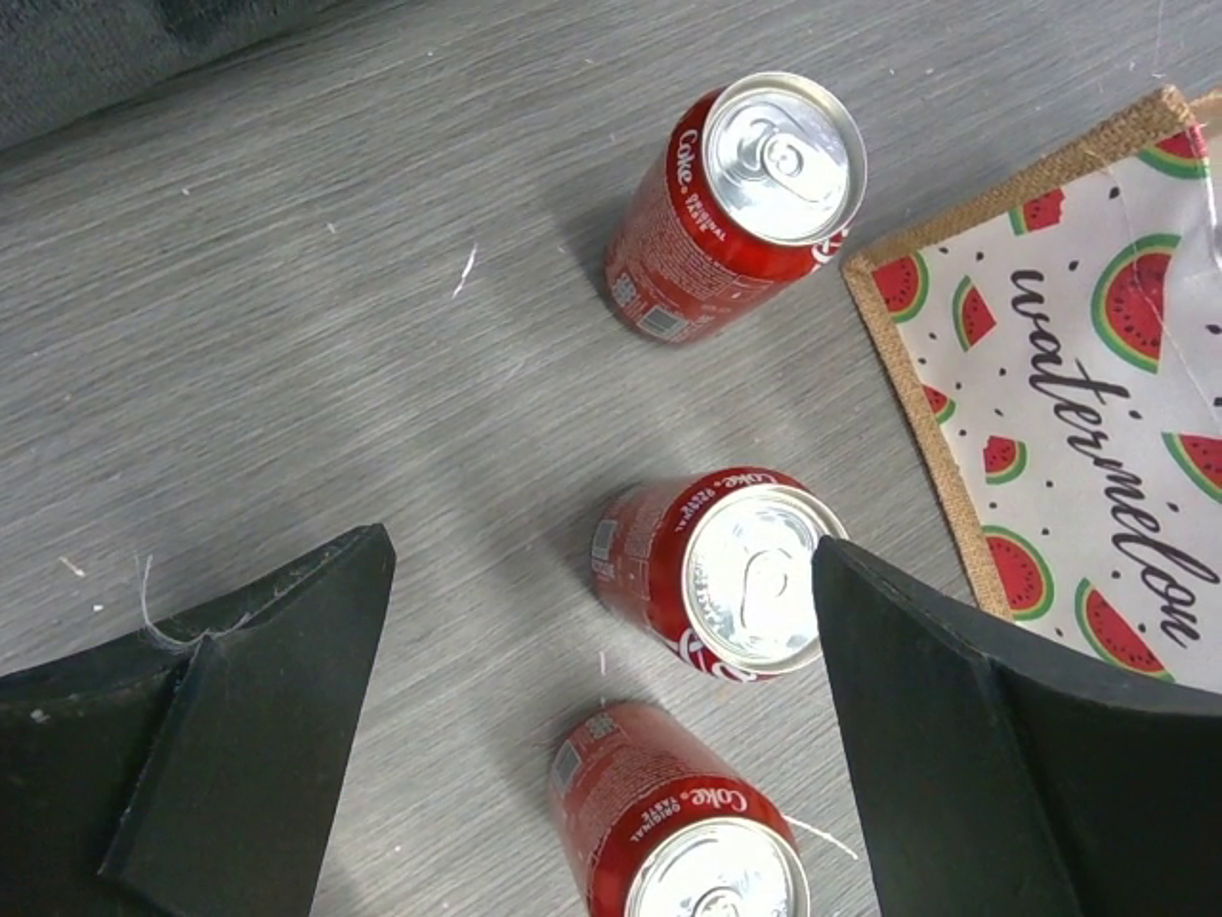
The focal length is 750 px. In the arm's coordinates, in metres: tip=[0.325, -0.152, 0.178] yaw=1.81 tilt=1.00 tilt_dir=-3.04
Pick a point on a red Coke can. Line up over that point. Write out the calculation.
Red Coke can: at (701, 558)
Spot straight below the gripper: (520, 542)
Error right in the image ≈ 0.040 m
Error up in the image ≈ -0.004 m
Image right, in the arm's axes = (cos(yaw), sin(yaw)) = (cos(1.81), sin(1.81)) = (-0.237, 0.972)
Image up, in the arm's axes = (-sin(yaw), cos(yaw)) = (-0.972, -0.237)
Move = error right × image right + error up × image up = 0.040 × (-0.237, 0.972) + (-0.004) × (-0.972, -0.237) = (-0.006, 0.040) m
Goal = tip + move = (0.325, -0.152) + (-0.006, 0.040) = (0.319, -0.112) m
Distance to move = √((-0.006)² + 0.040²) = 0.040 m
Lined up already (within 0.02 m)? 0.040 ≥ 0.02, so no
